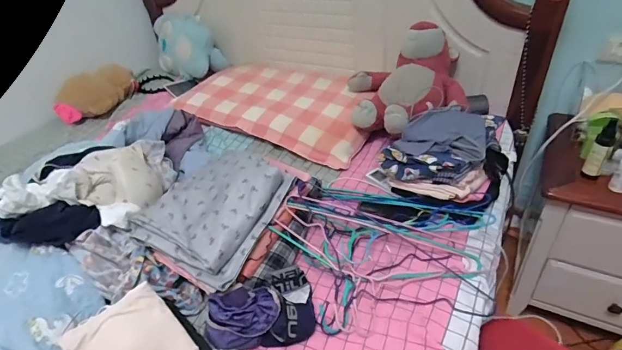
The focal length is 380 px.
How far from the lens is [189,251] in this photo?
70.0 cm

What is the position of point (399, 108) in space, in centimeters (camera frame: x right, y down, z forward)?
(21.9, -16.4, 93.5)

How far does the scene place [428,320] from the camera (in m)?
0.648

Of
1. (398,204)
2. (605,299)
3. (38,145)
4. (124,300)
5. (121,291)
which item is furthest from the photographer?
(38,145)

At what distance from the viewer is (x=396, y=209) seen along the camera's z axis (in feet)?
2.825

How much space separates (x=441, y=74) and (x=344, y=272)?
64.1 centimetres

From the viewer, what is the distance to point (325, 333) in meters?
0.649

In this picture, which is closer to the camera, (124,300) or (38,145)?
(124,300)

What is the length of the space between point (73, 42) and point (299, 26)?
1.018 metres

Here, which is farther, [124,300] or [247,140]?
[247,140]

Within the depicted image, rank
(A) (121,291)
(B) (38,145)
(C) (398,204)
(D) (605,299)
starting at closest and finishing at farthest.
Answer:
(A) (121,291) < (C) (398,204) < (D) (605,299) < (B) (38,145)

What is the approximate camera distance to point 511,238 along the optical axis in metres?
1.347

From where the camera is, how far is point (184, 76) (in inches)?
60.82

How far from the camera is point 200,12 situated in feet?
4.621

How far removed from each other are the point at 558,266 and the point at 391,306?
2.010ft

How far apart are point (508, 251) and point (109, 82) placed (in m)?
1.560

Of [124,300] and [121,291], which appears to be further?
[121,291]

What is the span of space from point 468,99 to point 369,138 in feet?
1.004

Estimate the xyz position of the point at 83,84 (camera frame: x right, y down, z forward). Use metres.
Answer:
(-0.780, -0.311, 1.294)

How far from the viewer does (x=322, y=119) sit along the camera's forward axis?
1.116m

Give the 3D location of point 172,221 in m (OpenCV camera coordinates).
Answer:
(-0.272, 0.091, 0.743)

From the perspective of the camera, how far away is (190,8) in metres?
1.398

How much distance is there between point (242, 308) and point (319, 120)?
616 mm
